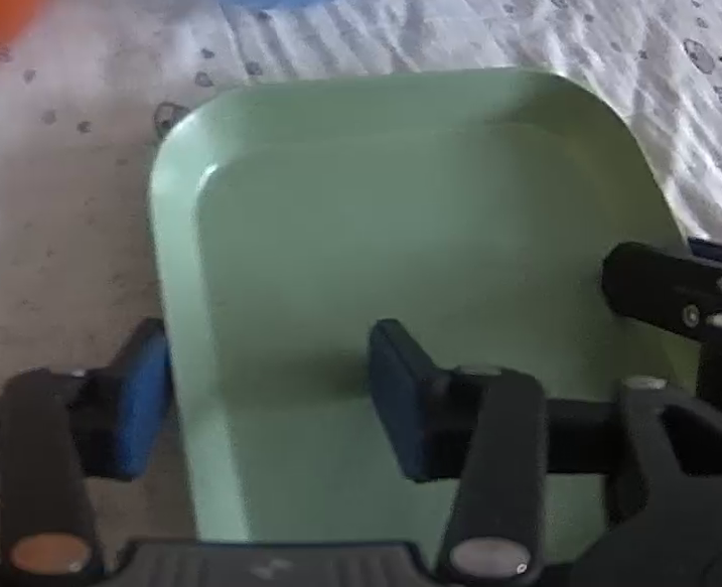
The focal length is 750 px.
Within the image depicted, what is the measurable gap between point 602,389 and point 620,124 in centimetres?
7.5

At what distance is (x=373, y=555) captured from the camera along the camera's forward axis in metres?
0.068

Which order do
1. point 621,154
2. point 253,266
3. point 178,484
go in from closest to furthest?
point 178,484
point 253,266
point 621,154

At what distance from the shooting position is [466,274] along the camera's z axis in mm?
187

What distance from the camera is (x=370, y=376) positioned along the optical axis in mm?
155

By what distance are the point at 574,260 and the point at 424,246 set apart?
42mm

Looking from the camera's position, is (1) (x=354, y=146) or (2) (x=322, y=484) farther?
(1) (x=354, y=146)

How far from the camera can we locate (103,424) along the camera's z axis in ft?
0.341

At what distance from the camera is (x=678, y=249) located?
0.185 metres

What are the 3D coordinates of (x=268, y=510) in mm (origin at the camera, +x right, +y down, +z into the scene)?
(-19, 47, 155)

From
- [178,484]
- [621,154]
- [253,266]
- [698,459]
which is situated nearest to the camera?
[698,459]

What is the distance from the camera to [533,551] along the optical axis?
0.070 metres

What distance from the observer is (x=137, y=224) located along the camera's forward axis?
7.25 inches

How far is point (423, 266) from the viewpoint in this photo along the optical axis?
0.607 ft

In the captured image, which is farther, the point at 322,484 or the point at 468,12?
the point at 468,12

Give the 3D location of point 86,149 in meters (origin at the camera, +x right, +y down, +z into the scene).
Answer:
(-0.074, -0.038, 0.189)

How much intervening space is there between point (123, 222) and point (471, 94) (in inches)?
3.89

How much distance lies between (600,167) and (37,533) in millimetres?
180

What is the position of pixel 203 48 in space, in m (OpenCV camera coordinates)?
(-0.046, -0.072, 0.210)

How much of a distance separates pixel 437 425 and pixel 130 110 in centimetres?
13.3

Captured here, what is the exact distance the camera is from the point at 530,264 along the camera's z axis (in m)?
0.192

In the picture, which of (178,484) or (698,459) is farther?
(178,484)

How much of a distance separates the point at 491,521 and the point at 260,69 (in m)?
0.169
